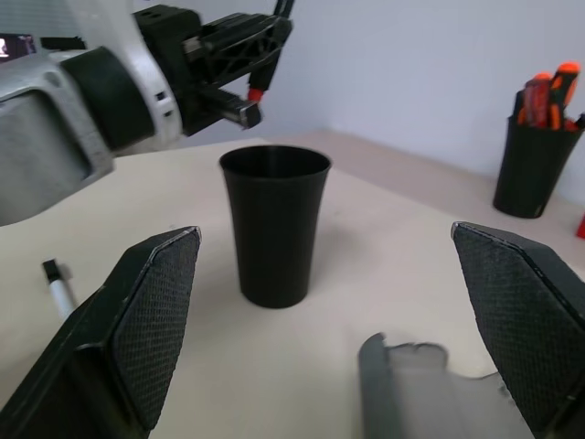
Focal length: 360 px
Please report the distance between the lens and the point at (26, 215). (Unit: cm)
15cm
From the camera's point of view, is the point at (313, 231) or the point at (147, 403) farther away?
the point at (313, 231)
what is distance of the point at (339, 281) to the camera
(Unit: cm)
32cm
Length of the straight line joining the point at (26, 215) and the point at (339, 281), in cm?
23cm
I'd like to know how much farther the point at (308, 260) is than the point at (536, 348) from where the camera is. (Unit: cm)
20cm
Taking depth into account, what's the distance between the point at (308, 260) and the point at (510, 358), in cm?
20cm
Depth reading at the point at (510, 358), in cm?
7cm
What's the 3D distance the point at (147, 403) to the point at (536, 348), in cm?
7cm
